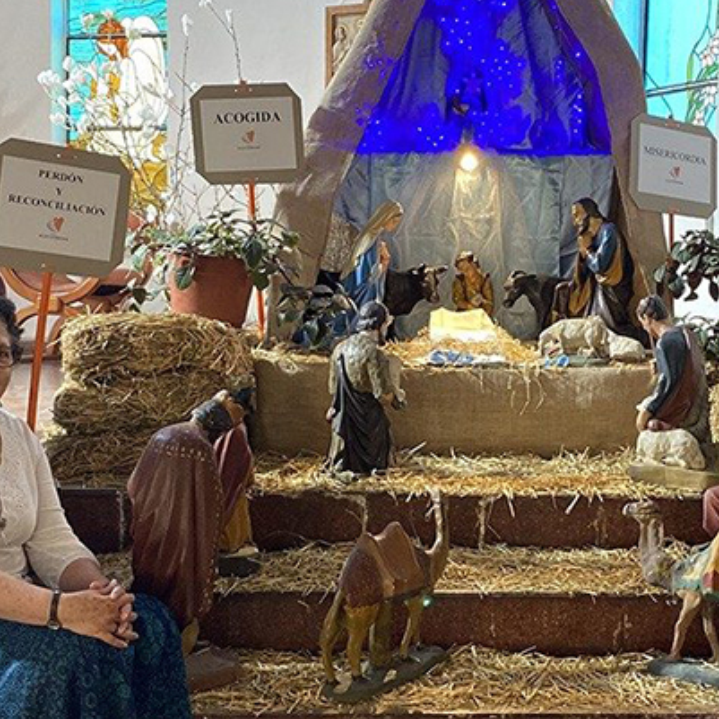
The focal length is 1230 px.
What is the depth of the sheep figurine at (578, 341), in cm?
518.8
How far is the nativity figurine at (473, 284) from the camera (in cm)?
598.0
